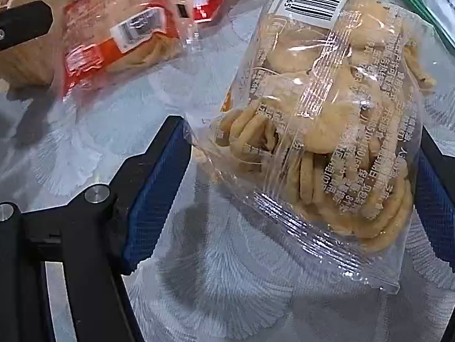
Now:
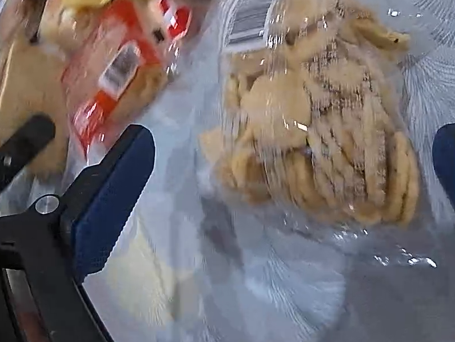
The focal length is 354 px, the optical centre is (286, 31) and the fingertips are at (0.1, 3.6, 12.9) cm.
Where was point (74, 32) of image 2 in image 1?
out of view
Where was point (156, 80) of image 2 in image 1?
[162, 51]
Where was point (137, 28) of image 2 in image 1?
out of view
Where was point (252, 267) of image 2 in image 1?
[207, 254]
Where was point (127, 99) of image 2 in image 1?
[131, 57]
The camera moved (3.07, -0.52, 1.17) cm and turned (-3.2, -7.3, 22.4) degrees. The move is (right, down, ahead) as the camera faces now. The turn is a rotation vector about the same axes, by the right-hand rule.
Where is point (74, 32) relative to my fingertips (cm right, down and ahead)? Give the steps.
Same point in image 1: out of view, so can't triangulate
Estimated depth ≈ 19.3 cm
Right of the camera ≈ -13.3 cm
Down from the camera ≈ 0.1 cm
From the fingertips = (right, down, depth) - fingertips = (-13.3, 0.1, 19.3) - (0.1, 3.6, 12.9) = (-13.4, -3.5, 6.4) cm
Is that point where the fingertips would close? no
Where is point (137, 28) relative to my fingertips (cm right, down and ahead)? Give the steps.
Same point in image 1: out of view, so can't triangulate
Estimated depth ≈ 16.2 cm
Right of the camera ≈ -7.3 cm
Down from the camera ≈ -0.1 cm
From the fingertips = (right, down, depth) - fingertips = (-7.3, -0.1, 16.2) - (0.1, 3.6, 12.9) = (-7.4, -3.7, 3.3) cm
Is that point where the fingertips would close? no
